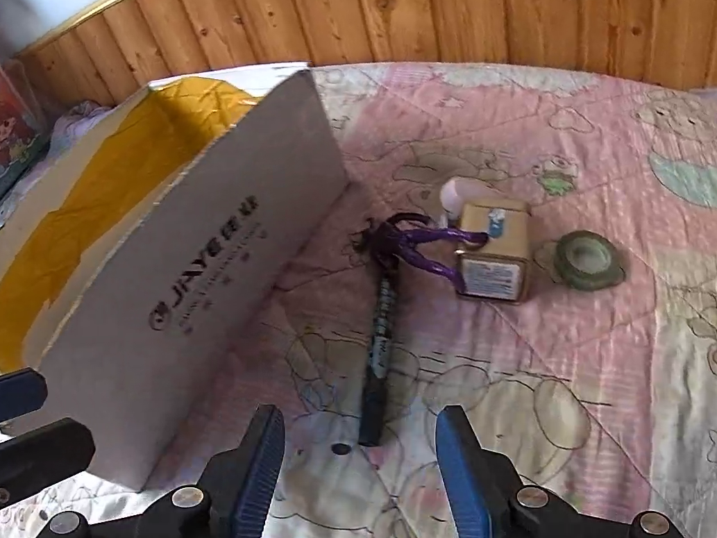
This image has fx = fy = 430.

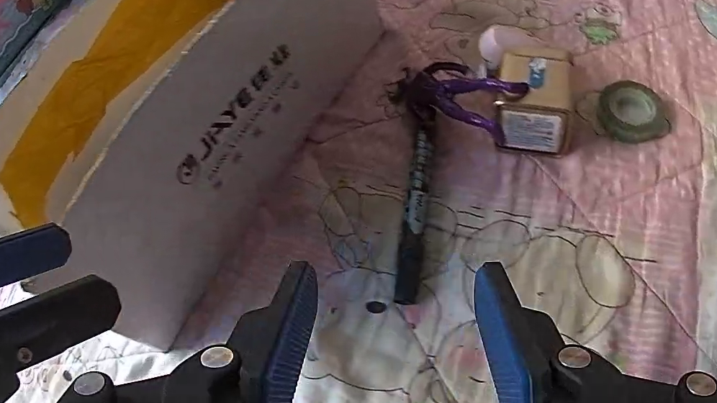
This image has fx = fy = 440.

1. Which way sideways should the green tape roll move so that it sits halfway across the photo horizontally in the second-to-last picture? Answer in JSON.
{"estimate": "left"}
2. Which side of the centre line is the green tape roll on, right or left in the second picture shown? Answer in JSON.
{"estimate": "right"}
